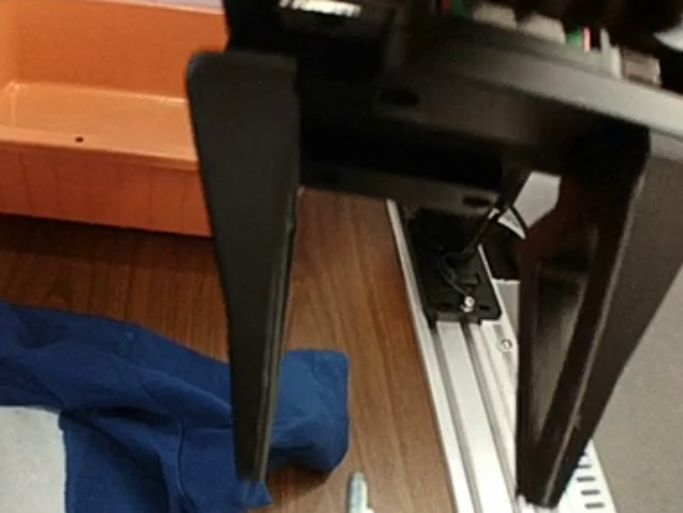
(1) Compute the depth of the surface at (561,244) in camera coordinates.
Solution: 140 millimeters.
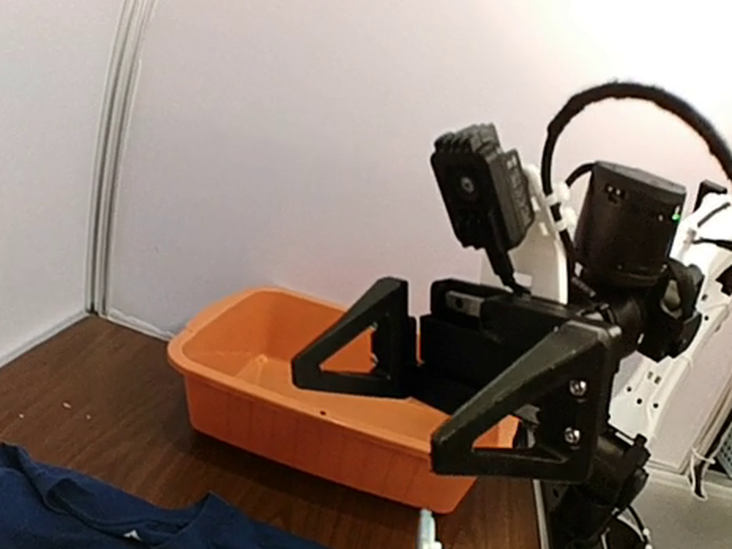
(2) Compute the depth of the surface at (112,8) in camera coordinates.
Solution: 667 millimeters.
